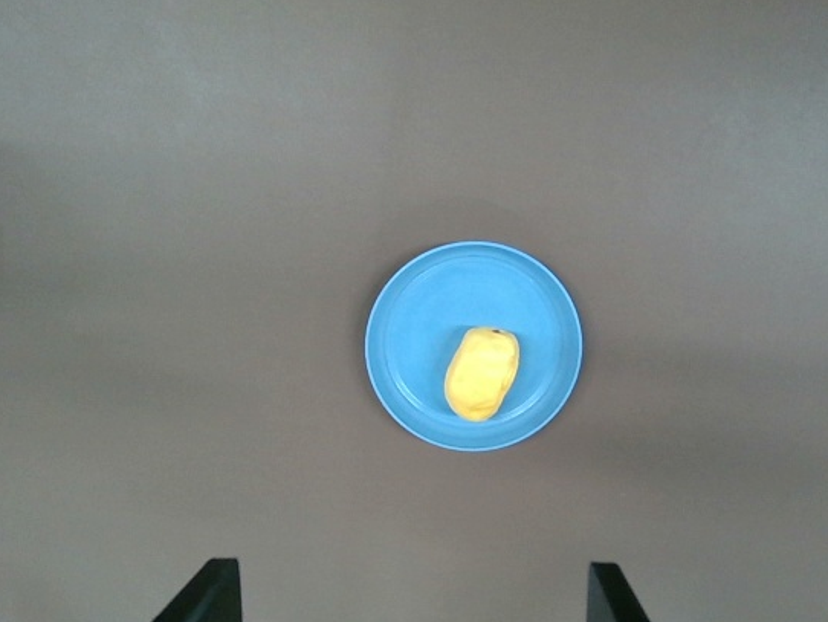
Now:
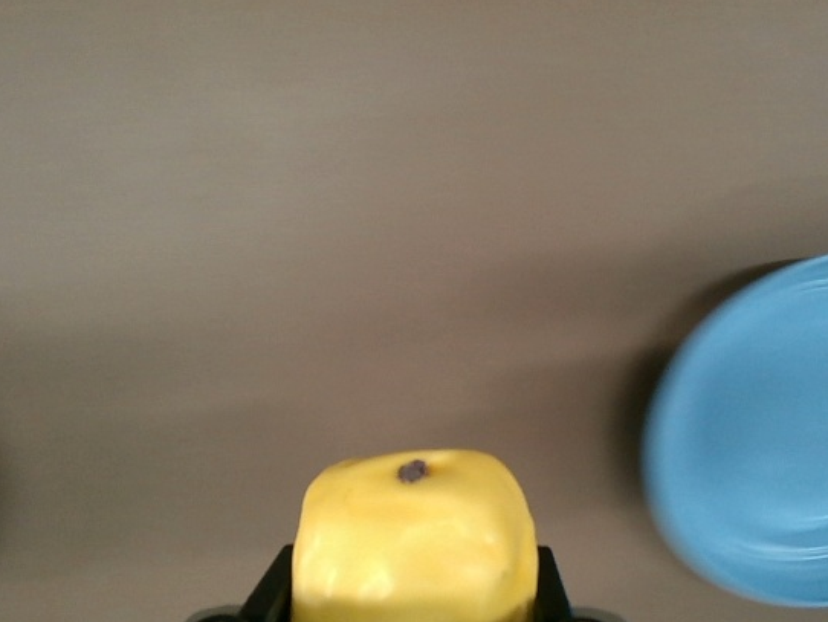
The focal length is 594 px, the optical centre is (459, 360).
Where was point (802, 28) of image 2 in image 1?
[493, 123]
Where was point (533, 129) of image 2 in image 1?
[345, 137]
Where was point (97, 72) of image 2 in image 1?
[110, 37]
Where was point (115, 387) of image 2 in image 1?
[74, 219]
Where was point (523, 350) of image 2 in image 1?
[317, 259]
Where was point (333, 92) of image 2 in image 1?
[241, 87]
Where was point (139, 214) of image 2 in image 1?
[115, 122]
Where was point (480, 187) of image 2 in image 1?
[311, 160]
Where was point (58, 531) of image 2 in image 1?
[13, 300]
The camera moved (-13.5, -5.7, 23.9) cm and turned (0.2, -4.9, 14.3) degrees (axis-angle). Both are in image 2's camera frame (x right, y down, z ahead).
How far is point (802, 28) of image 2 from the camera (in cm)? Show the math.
In image 1: (493, 123)
Lens distortion: small
With the camera's turn undone = (493, 123) rotated by (-0.2, 4.9, -14.3) degrees = (484, 117)
Disparity in x = 484 - 802 = -318 px
Pixels from centre = 484 - 459 = 25 px
Depth = (focal length × move right - pixels from centre × move ahead) / disparity = (594 × (-13.5) - 25 × 23.9) / (-318) = (-8019 - 597.5) / (-318) = -8616.5 / (-318) = 27.1 cm
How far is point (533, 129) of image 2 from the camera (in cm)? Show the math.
In image 1: (345, 137)
Lens distortion: small
With the camera's turn undone = (345, 137) rotated by (-0.2, 4.9, -14.3) degrees = (346, 171)
Disparity in x = 346 - 533 = -187 px
Pixels from centre = 346 - 459 = -113 px
Depth = (focal length × move right - pixels from centre × move ahead) / disparity = (594 × (-13.5) - (-113) × 23.9) / (-187) = (-8019 - (-2700.7)) / (-187) = -5318.3 / (-187) = 28.4 cm
